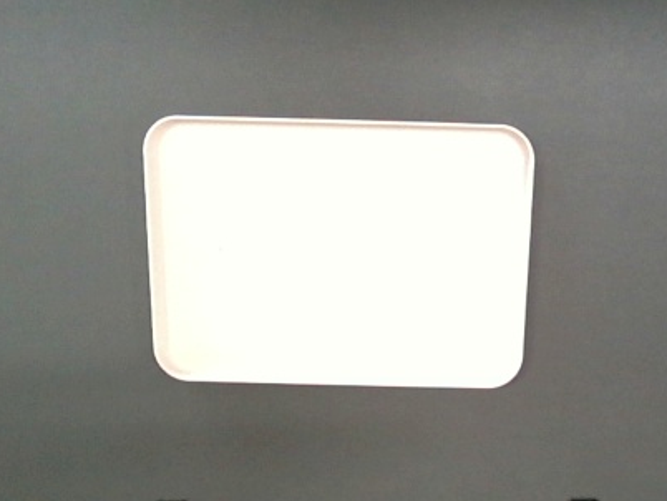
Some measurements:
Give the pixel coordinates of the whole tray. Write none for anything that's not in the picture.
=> (x=339, y=254)
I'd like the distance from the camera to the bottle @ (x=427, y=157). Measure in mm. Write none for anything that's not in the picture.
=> none
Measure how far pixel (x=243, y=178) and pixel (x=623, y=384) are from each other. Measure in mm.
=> 435 millimetres.
